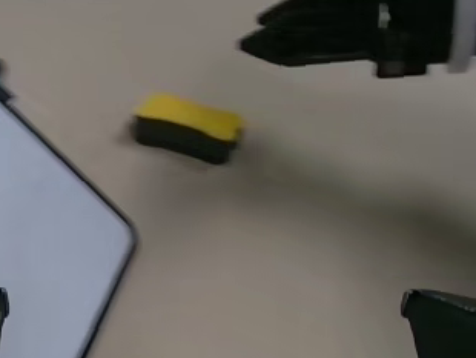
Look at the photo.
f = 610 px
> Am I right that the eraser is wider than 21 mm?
yes
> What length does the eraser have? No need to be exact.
68 mm
